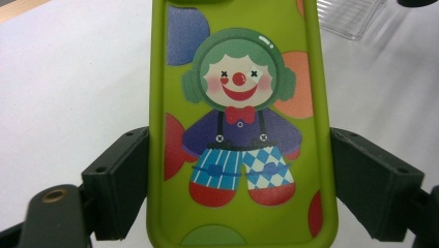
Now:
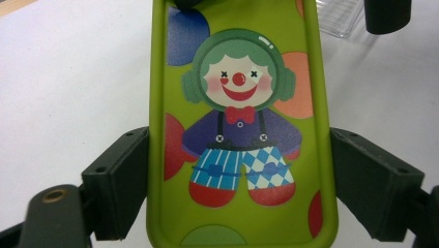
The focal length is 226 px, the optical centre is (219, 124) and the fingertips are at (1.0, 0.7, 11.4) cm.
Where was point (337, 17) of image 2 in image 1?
[349, 19]
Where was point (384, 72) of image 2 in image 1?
[395, 75]
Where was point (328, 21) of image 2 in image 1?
[340, 23]
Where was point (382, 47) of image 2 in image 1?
[393, 49]
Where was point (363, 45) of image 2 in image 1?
[375, 48]
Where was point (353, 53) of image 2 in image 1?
[365, 55]
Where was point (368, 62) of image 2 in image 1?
[379, 64]
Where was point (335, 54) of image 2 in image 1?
[347, 56]
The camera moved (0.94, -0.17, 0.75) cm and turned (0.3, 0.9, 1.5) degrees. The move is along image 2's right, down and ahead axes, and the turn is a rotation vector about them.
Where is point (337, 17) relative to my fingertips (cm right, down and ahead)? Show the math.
Same point in image 1: (349, 19)
Lens distortion: small
With the camera's turn undone = (349, 19) rotated by (-0.3, -0.9, -1.5) degrees = (341, 18)
Disparity in x = 341 − 337 = 4 px, too small to triangulate
Depth ≈ 26.2 cm
Right of the camera ≈ 13.8 cm
Down from the camera ≈ -12.6 cm
From the fingertips = (right, down, depth) − fingertips = (13.8, -12.6, 26.2) − (1.0, 0.7, 11.4) = (12.8, -13.3, 14.8) cm
Between the fingers? no
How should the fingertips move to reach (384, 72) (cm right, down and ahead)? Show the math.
Same point in image 1: (395, 75)
Lens distortion: small
With the camera's turn undone = (395, 75) rotated by (-0.3, -0.9, -1.5) degrees = (388, 72)
Disparity in x = 388 − 384 = 4 px, too small to triangulate
Depth ≈ 21.5 cm
Right of the camera ≈ 15.9 cm
Down from the camera ≈ -5.0 cm
From the fingertips = (right, down, depth) − fingertips = (15.9, -5.0, 21.5) − (1.0, 0.7, 11.4) = (14.9, -5.7, 10.1) cm
Between the fingers? no
